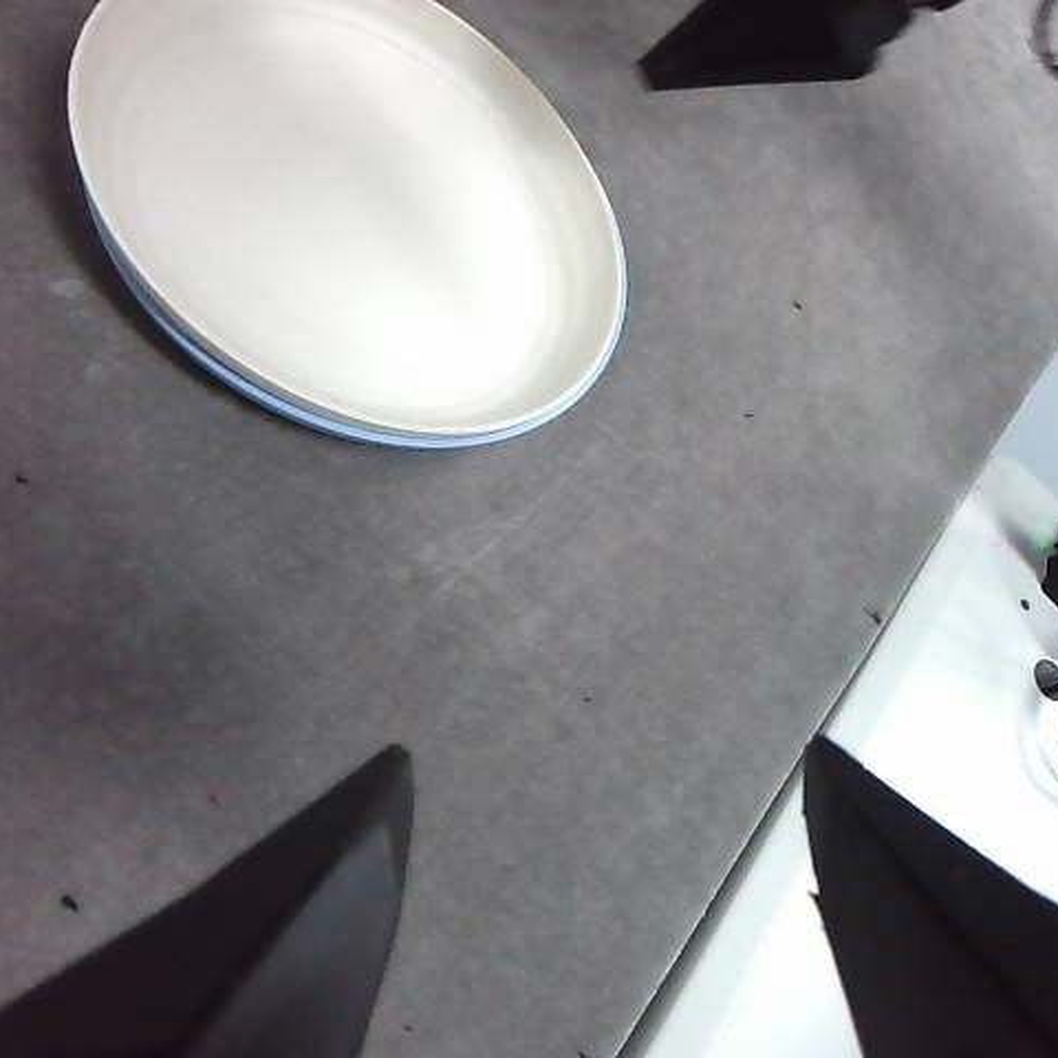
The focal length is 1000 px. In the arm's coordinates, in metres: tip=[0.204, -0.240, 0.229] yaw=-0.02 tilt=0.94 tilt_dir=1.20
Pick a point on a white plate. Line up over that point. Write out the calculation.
White plate: at (333, 181)
Spot straight below the gripper: (313, 954)
Offset right in the picture ≈ -0.033 m (measured parallel to the ground, though from here the point appears right of the landing spot)
Offset up in the picture ≈ 0.273 m
Picture right, in the arm's axes = (cos(yaw), sin(yaw)) = (cos(-0.02), sin(-0.02)) = (1.000, -0.020)
Picture up, in the arm's axes = (-sin(yaw), cos(yaw)) = (0.020, 1.000)
Move = offset right × picture right + offset up × picture up = -0.033 × (1.000, -0.020) + 0.273 × (0.020, 1.000) = (-0.028, 0.274) m
Target = tip + move = (0.204, -0.240) + (-0.028, 0.274) = (0.176, 0.034) m
Length of the move = √((-0.028)² + 0.274²) = 0.275 m
Lined up before moving (within 0.02 m)? 0.275 ≥ 0.02, so no
